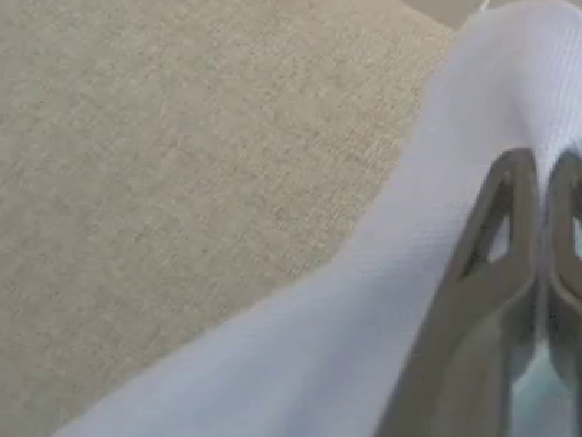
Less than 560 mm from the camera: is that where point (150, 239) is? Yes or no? yes
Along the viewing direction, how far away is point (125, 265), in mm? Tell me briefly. The distance from the camera to point (125, 265) is 231 mm.
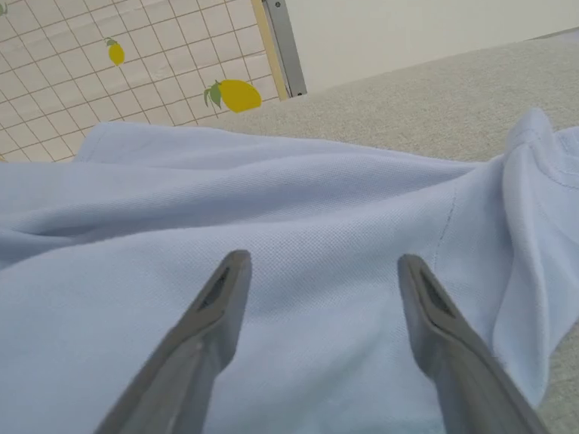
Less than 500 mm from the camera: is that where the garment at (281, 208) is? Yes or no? yes
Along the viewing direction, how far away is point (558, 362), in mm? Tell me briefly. The distance from the camera to point (558, 362) is 114 mm.
